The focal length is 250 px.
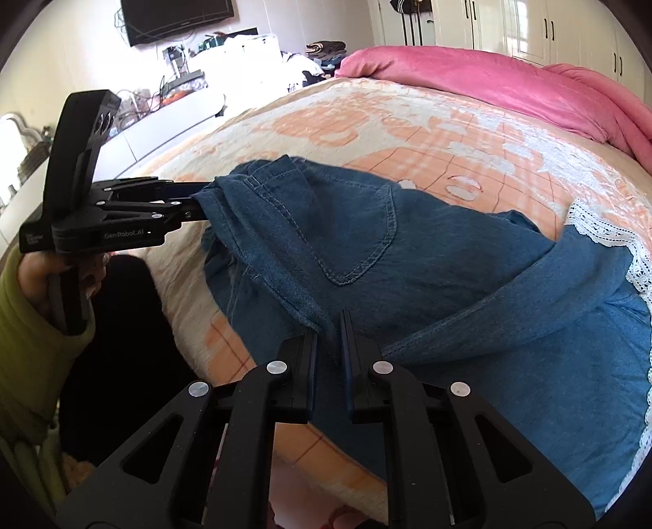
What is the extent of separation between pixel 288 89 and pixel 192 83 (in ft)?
2.293

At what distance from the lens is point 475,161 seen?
0.920 feet

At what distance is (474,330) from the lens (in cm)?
10.3

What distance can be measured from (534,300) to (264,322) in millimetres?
156

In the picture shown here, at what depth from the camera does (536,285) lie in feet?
0.350

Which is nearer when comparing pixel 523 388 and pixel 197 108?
pixel 523 388

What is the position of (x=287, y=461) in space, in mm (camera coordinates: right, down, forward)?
(-25, 133, 124)

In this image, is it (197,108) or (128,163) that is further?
(197,108)

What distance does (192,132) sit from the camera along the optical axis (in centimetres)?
110.0

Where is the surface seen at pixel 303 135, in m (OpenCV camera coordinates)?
(-0.039, -0.215, 0.398)

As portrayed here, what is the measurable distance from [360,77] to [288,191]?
3.281 ft

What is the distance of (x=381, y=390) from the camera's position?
0.067m

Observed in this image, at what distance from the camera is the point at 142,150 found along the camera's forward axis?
919mm

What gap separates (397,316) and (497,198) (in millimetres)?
212

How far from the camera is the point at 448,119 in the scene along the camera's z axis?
0.400 m

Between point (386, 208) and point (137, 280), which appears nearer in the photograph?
point (386, 208)

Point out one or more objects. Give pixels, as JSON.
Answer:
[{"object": "green sleeve", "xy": [37, 318]}]

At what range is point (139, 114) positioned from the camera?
948 millimetres
